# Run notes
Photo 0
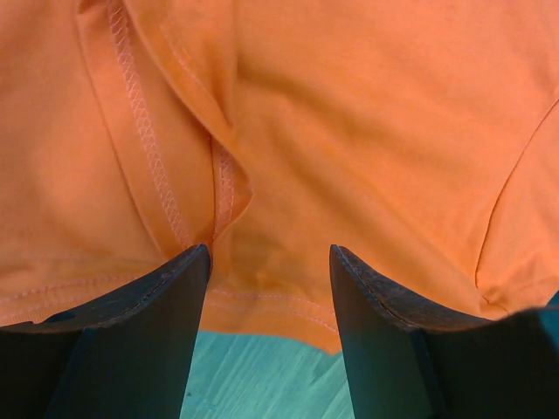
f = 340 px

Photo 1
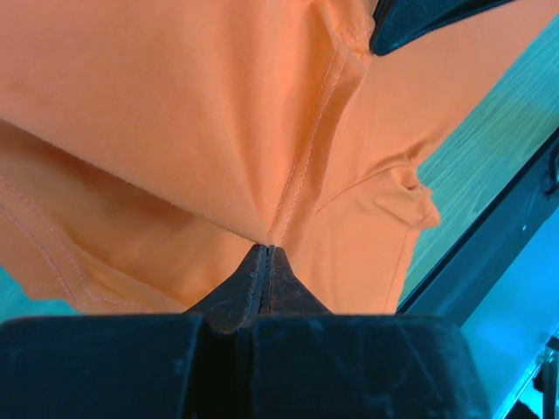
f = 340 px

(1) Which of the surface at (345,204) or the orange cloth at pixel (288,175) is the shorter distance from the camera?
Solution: orange cloth at pixel (288,175)
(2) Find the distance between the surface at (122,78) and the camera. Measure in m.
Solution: 0.16
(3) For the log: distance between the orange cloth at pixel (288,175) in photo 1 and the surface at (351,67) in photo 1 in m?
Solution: 0.08
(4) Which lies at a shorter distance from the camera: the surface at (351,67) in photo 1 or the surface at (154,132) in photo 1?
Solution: surface at (154,132) in photo 1
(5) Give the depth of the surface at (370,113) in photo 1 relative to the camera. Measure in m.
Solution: 0.26
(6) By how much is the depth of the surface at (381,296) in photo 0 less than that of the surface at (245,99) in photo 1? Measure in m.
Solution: 0.11
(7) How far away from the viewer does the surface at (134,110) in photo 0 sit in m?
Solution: 0.16
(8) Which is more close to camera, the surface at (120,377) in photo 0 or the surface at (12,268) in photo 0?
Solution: surface at (120,377) in photo 0
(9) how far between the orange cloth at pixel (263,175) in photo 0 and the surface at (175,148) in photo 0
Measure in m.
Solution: 0.05
